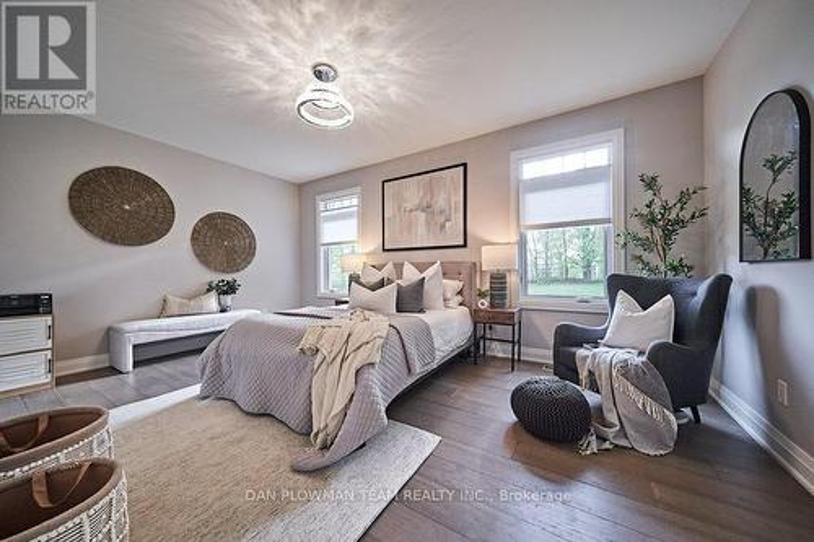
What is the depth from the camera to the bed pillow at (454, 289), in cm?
357.4
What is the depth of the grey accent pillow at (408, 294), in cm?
309.1
